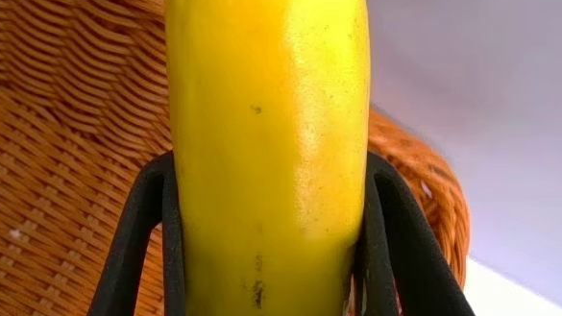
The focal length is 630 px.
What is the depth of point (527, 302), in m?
0.383
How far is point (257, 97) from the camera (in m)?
0.089
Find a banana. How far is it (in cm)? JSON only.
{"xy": [266, 5], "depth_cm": 8.6}
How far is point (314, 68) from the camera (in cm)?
8.9
